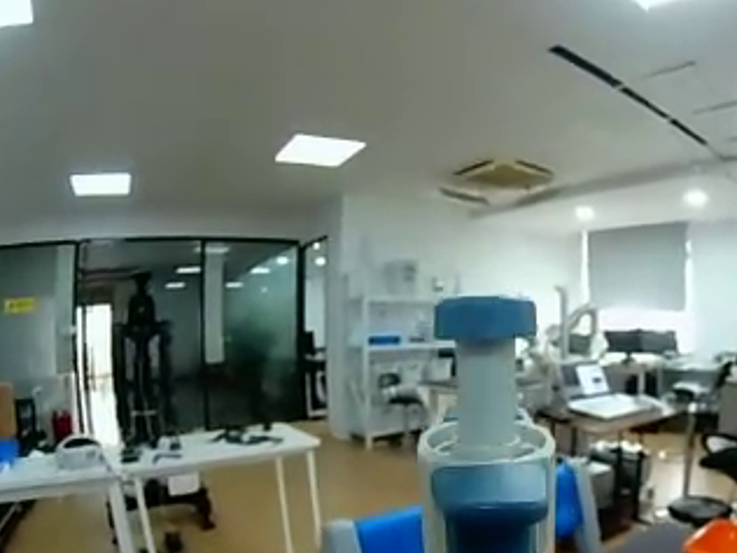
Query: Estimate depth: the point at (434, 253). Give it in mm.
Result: 5553 mm
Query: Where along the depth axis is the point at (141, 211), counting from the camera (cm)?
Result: 545.8 cm
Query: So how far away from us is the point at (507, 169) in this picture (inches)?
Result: 165.9 in
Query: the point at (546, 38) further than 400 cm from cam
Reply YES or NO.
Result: NO
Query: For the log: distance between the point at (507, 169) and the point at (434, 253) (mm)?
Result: 1579 mm
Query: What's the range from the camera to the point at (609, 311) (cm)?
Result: 581.9 cm
